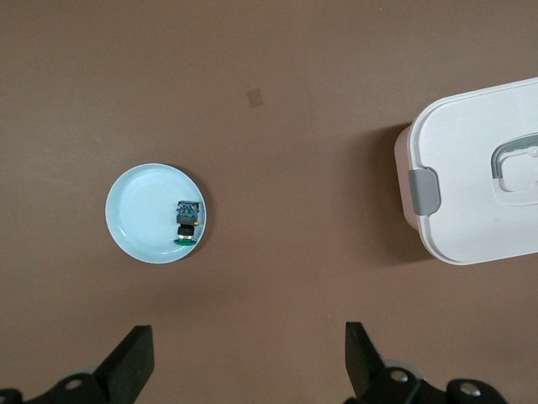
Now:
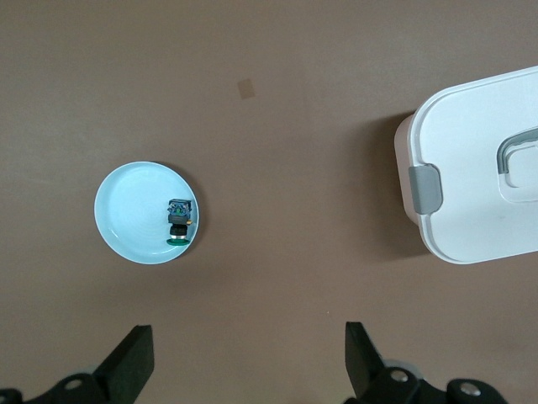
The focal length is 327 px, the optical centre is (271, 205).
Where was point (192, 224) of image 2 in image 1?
[199, 225]
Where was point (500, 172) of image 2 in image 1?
[494, 176]
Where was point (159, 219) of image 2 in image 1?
[167, 219]
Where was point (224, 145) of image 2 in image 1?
[233, 150]
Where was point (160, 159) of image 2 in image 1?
[171, 162]
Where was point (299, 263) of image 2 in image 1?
[302, 266]
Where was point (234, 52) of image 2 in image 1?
[245, 64]
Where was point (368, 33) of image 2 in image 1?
[370, 49]
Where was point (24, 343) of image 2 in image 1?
[28, 341]
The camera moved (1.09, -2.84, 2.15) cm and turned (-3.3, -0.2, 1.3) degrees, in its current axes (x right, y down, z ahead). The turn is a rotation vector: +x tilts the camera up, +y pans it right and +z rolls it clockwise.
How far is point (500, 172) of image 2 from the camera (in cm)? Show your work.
In image 1: (494, 176)
Lens distortion: small
Without the rotation = (494, 176) rotated by (3.3, 0.2, -1.3) degrees = (496, 152)
Shift in y = 152 − 172 = -20 px
Pixels from centre = 152 − 205 = -53 px
Depth = (focal length × move down − pixels from centre × move ahead) ÷ shift = (327 × (-2.84) − (-53) × 2.15) ÷ (-20) = (-928.68 − (-113.95)) ÷ (-20) = -814.73 ÷ (-20) = 40.7 cm
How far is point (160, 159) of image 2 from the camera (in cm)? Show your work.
In image 1: (171, 162)
Lens distortion: small
Without the rotation = (171, 162) rotated by (3.3, 0.2, -1.3) degrees = (170, 145)
Shift in y = 145 − 159 = -14 px
Pixels from centre = 145 − 205 = -60 px
Depth = (focal length × move down − pixels from centre × move ahead) ÷ shift = (327 × (-2.84) − (-60) × 2.15) ÷ (-14) = (-928.68 − (-129)) ÷ (-14) = -799.68 ÷ (-14) = 57.1 cm
